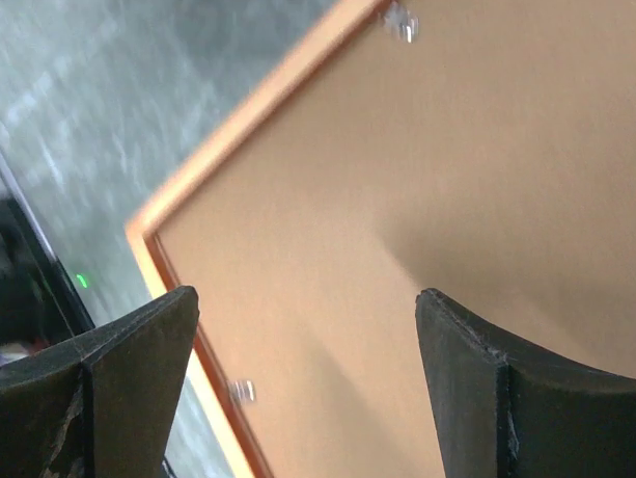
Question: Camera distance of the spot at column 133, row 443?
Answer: 10.0 centimetres

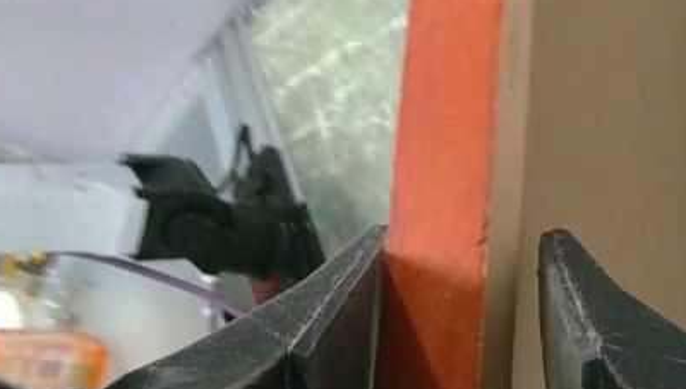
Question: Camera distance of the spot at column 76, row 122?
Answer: 93.5 centimetres

